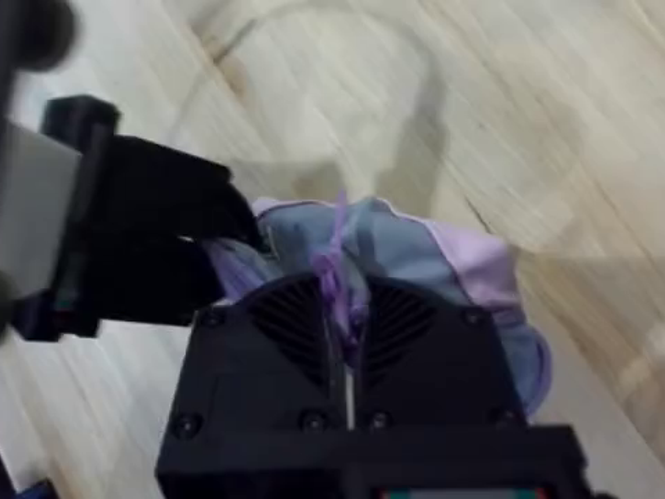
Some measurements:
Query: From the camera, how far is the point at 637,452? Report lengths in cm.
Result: 28.5 cm
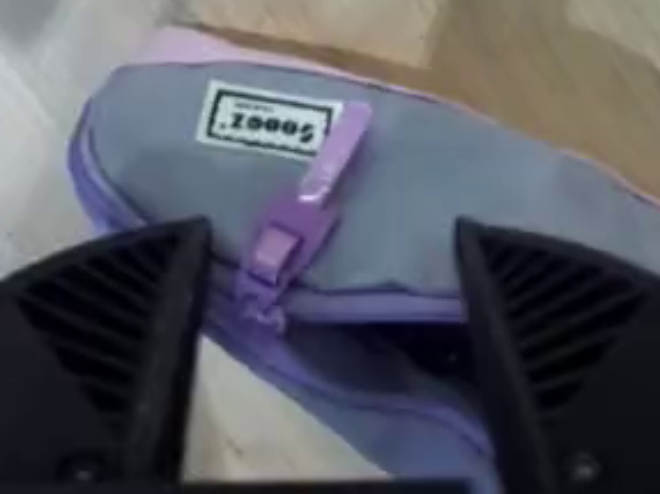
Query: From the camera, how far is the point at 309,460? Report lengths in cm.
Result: 35.0 cm
